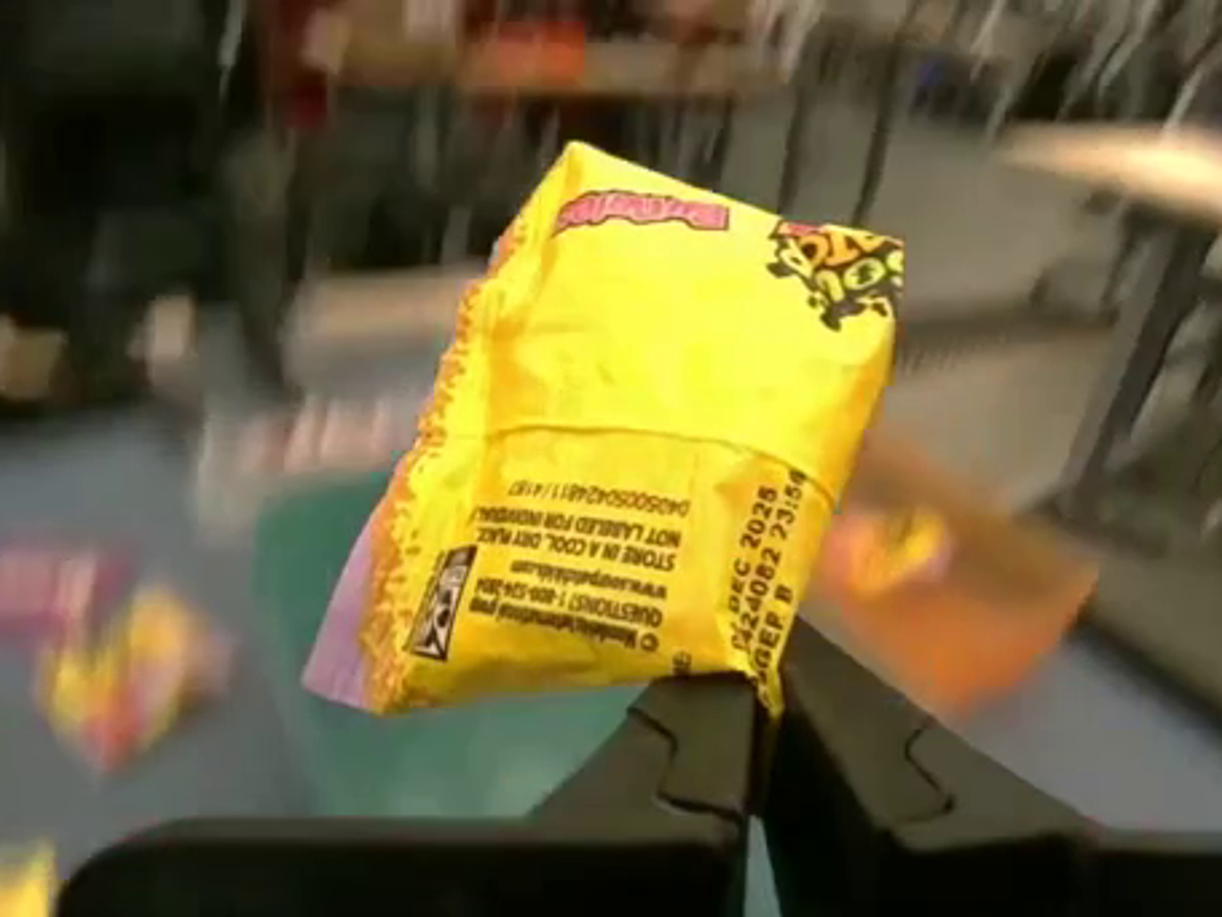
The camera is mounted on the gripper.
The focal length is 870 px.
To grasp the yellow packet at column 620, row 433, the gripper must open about 0.05 metres.
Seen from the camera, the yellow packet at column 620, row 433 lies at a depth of 0.09 metres.
